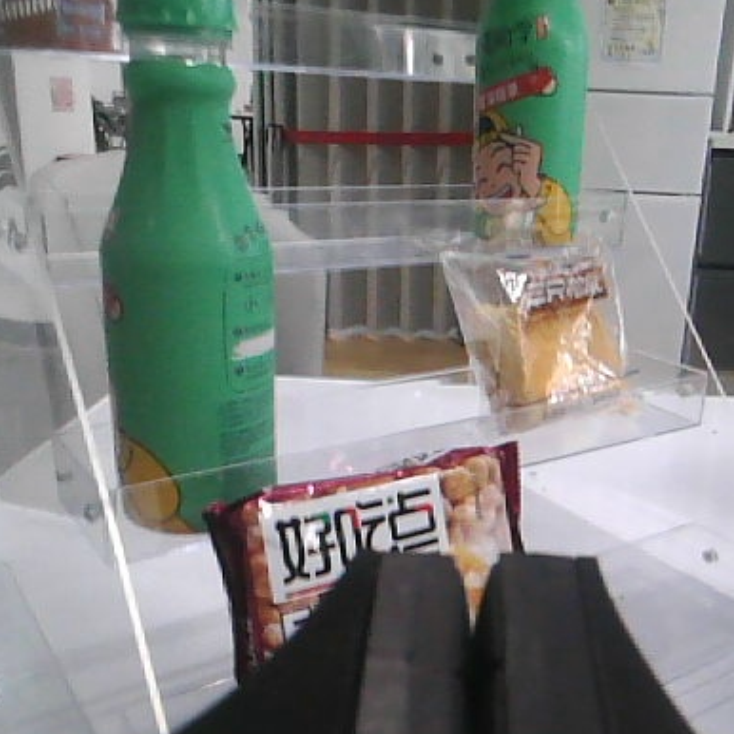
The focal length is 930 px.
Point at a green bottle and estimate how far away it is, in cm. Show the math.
Position in the image: (185, 251)
Endpoints: (101, 265), (270, 257)
Size in pixels = √((270 − 101)² + (265 − 257)²) = 169 px
Physical size ≈ 6.3 cm
Distance = focal length × physical size / size in pixels = 930 × 6.3 / 169 = 34.7 cm
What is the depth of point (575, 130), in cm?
53.9
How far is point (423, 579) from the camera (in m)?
0.107
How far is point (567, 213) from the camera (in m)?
0.548
